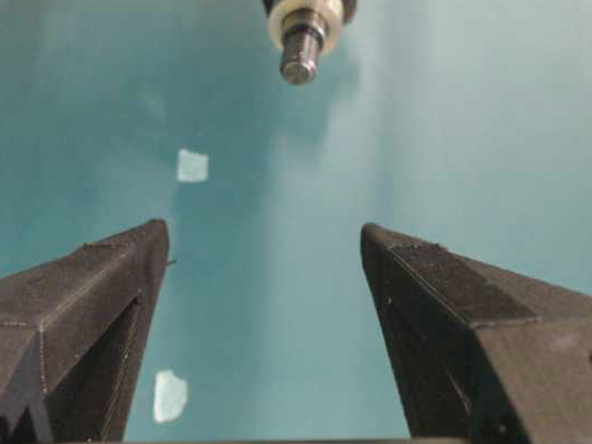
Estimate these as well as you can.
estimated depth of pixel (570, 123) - 31.4 cm
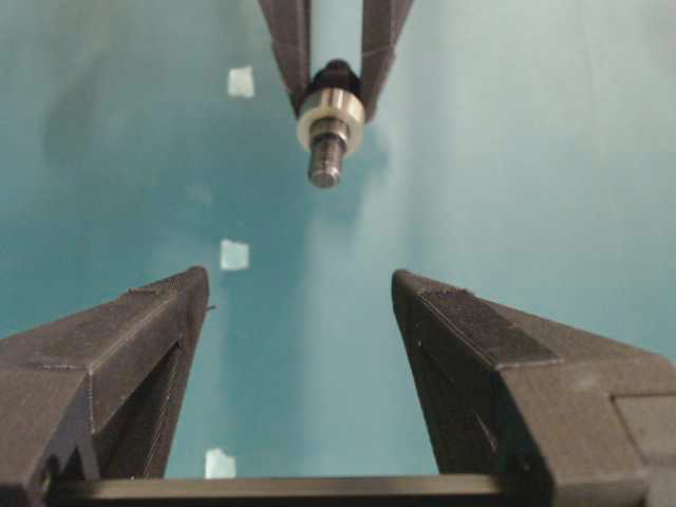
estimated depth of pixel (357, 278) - 29.3 cm
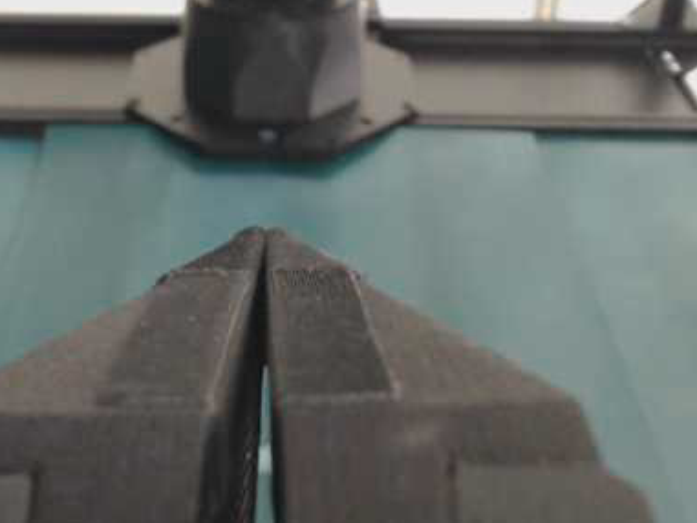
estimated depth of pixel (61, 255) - 67.7 cm
